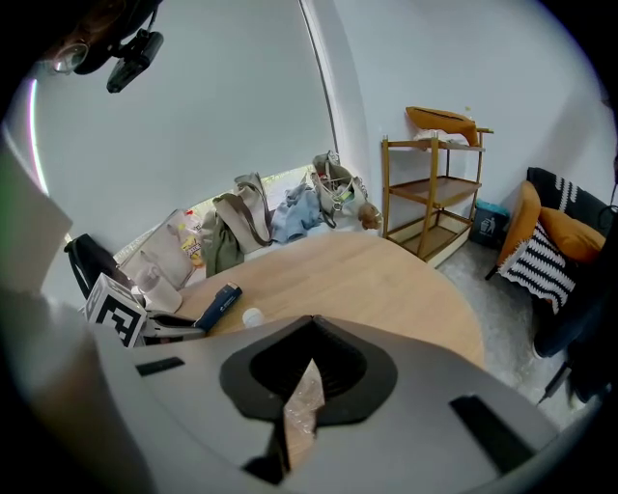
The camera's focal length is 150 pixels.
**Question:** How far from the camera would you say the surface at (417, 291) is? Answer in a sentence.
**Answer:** The surface at (417, 291) has a depth from the camera of 0.217 m.

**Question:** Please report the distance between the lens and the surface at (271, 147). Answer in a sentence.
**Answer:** In this image, the depth of the surface at (271, 147) is roughly 0.561 m.

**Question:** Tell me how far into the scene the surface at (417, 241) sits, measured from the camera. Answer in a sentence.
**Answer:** Seen from the camera, the surface at (417, 241) lies at a depth of 0.852 m.

